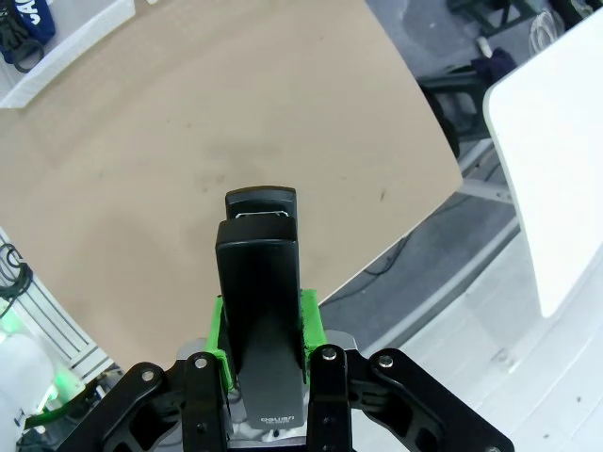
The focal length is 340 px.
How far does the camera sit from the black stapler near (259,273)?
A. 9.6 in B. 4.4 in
B
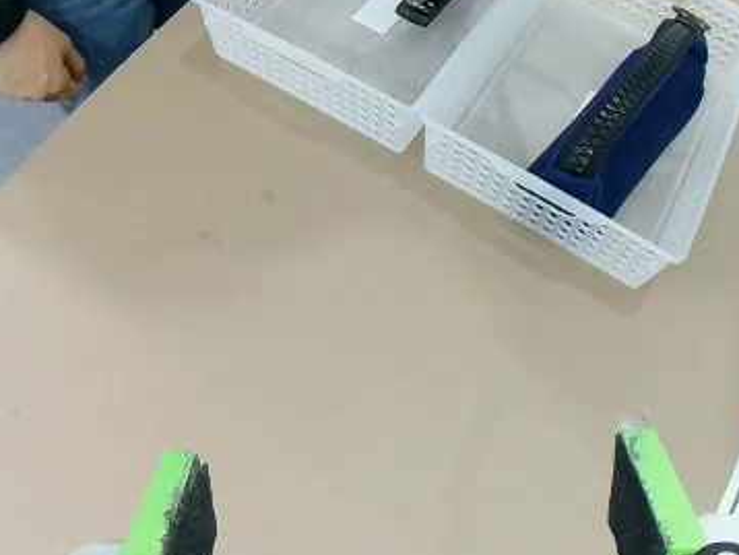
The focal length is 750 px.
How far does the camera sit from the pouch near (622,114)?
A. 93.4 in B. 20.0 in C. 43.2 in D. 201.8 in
B
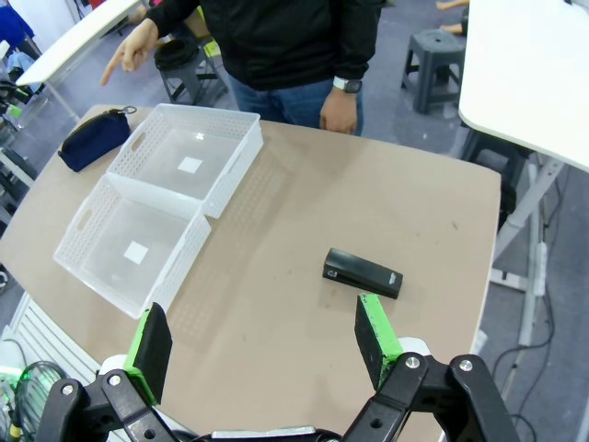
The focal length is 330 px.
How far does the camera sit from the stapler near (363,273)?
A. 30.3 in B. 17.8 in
B
